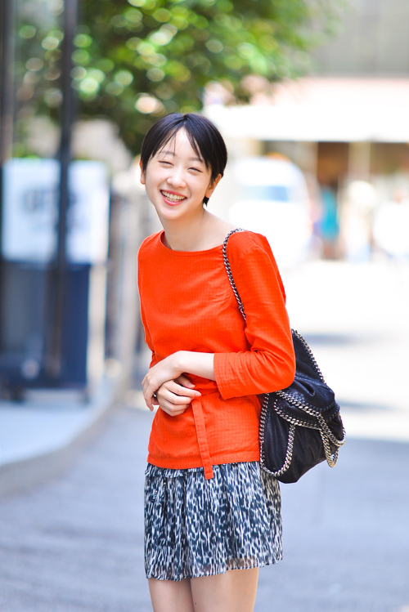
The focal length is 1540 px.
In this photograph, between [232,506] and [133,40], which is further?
[133,40]

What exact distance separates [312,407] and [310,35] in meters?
11.5

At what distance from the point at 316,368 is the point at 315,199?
4996 cm

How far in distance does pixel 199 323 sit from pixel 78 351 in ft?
27.3

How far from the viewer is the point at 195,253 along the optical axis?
144 inches

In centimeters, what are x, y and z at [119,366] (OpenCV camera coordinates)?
(-79, 56, 1425)

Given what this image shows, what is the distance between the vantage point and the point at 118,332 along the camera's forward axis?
14529 mm

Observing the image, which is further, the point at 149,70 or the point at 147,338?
the point at 149,70

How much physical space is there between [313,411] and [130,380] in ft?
37.3

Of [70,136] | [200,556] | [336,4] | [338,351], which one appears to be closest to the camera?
[200,556]

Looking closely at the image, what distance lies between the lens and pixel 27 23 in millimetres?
12253

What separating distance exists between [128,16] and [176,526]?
30.7 ft

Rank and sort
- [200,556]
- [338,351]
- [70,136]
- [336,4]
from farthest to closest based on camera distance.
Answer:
[338,351] > [336,4] > [70,136] > [200,556]

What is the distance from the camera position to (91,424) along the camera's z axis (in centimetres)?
1101

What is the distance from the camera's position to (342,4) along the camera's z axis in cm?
1358

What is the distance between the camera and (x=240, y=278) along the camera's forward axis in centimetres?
356

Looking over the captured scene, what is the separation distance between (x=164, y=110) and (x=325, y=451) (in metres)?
9.58

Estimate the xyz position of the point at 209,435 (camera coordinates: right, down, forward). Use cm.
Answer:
(1, 31, 366)

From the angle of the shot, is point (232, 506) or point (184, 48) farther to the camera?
point (184, 48)

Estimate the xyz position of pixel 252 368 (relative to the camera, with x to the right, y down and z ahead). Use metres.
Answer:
(0.11, 0.15, 3.54)

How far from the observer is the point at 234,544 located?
11.9 ft

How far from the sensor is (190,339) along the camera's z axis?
12.0 feet

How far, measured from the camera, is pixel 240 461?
12.0 feet
